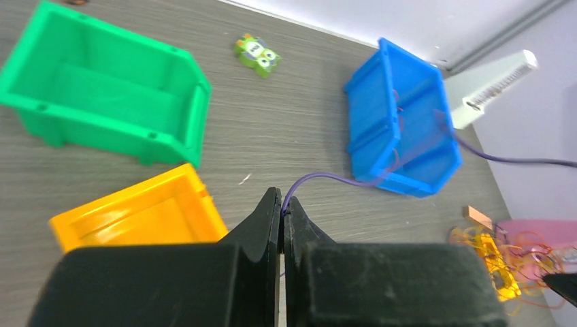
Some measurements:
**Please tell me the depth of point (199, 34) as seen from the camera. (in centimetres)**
46.2 centimeters

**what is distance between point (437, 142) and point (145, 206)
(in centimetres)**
46.9 centimeters

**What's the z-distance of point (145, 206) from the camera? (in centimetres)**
32.0 centimeters

